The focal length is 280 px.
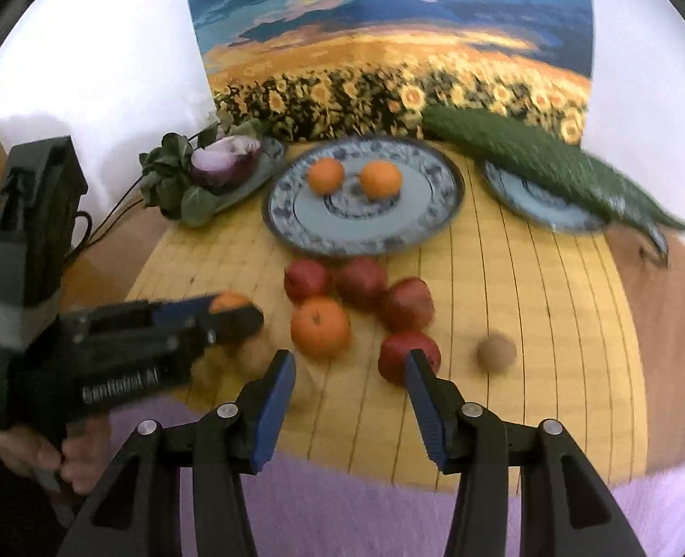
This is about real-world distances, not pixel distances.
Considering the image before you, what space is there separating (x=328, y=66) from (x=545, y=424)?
0.363 m

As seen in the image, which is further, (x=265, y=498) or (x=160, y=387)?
(x=265, y=498)

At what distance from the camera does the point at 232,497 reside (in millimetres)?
42

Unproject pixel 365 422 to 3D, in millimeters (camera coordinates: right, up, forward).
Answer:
(12, -79, 141)

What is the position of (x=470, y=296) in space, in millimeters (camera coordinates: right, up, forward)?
(85, -12, 174)

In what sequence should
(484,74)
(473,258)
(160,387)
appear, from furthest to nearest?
(484,74), (473,258), (160,387)

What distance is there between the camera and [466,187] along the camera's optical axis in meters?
0.237

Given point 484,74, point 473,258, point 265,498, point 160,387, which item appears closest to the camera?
point 160,387

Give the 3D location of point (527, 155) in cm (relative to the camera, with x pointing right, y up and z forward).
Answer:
(15.8, 10.7, 18.8)

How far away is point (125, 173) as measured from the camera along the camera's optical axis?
14.07 inches

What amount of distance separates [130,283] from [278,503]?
27.0 cm

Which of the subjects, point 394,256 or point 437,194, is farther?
point 437,194

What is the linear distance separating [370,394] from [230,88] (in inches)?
15.75

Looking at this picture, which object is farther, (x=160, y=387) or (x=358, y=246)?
(x=358, y=246)

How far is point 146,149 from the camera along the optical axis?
0.357 metres

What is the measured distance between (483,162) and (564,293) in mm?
148

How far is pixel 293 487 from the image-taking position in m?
0.117

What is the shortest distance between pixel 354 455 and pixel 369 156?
0.883 ft

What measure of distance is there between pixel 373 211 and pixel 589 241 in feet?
0.656

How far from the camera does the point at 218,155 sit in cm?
25.6

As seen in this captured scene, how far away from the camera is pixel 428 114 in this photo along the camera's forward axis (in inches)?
9.61

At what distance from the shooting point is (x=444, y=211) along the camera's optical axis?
0.203 m

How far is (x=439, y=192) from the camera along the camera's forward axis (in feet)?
0.737
